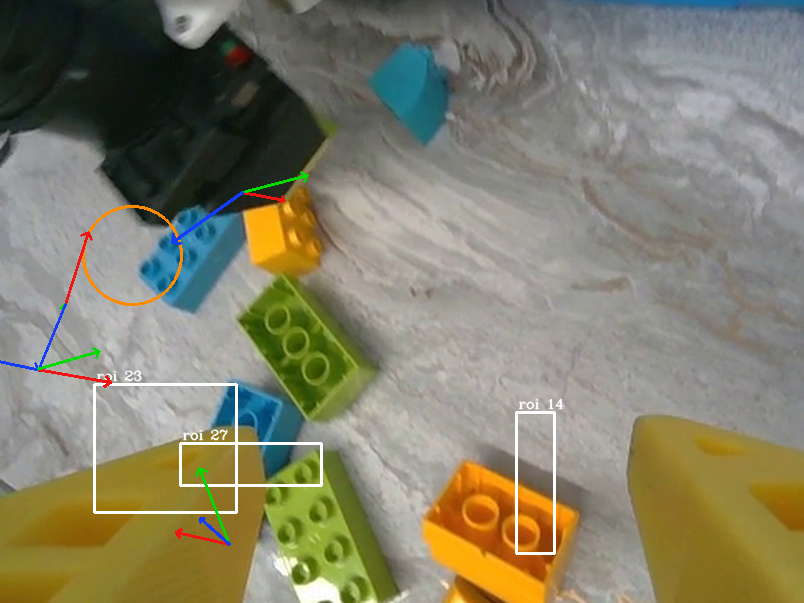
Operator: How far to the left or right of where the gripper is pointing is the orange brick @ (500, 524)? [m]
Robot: It's 0.022 m right.
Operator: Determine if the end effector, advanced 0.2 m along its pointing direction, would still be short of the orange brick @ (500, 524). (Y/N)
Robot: N
